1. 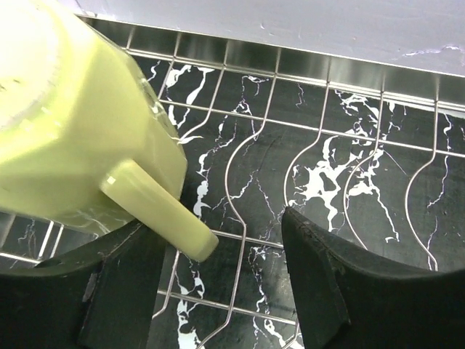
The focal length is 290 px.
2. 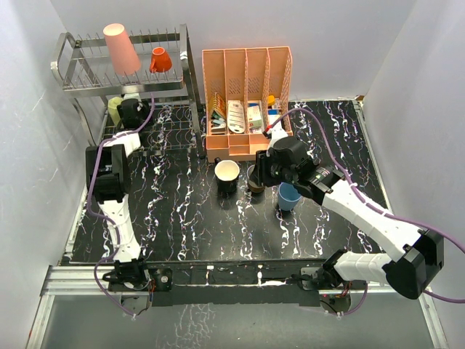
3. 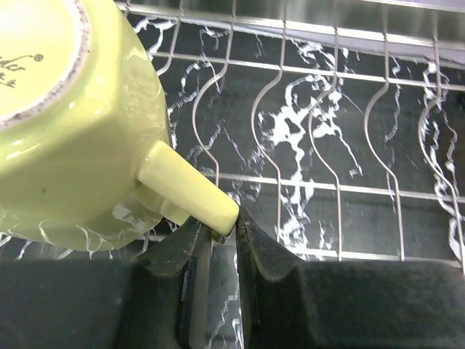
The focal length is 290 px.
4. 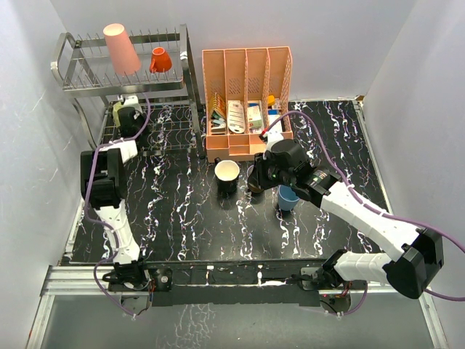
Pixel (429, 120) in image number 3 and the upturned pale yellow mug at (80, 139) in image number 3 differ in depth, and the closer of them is the upturned pale yellow mug at (80, 139) in image number 3.
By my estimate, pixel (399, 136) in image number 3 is 24.2cm from the camera.
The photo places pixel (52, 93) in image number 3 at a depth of 7.9cm.
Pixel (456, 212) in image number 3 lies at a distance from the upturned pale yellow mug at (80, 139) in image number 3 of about 27.3cm.
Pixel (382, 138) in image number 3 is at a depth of 24.1cm.
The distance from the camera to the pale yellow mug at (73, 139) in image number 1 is 9.1cm.
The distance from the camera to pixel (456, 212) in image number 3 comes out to 22.7cm.
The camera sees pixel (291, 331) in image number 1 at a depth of 20.0cm.
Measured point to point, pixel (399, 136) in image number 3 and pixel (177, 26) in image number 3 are 22.0cm apart.
